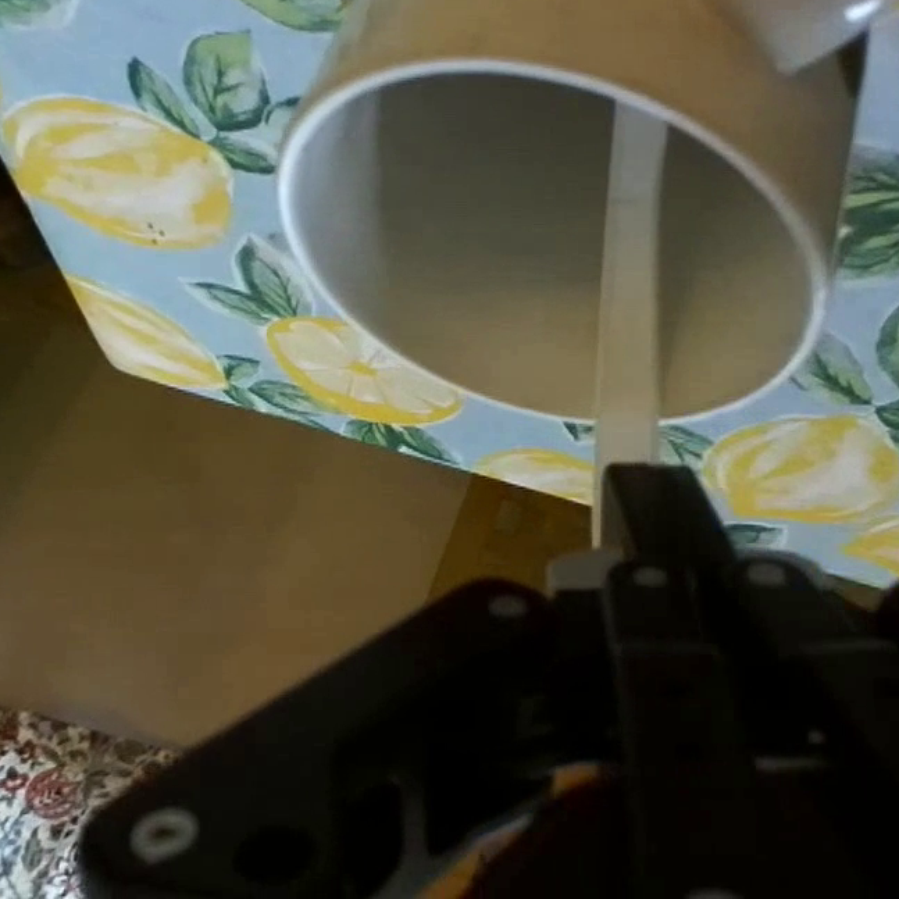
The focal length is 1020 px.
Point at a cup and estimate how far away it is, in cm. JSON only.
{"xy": [550, 7], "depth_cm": 12.4}
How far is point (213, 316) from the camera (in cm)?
40.4
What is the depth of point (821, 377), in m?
0.320
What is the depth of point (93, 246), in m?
0.385
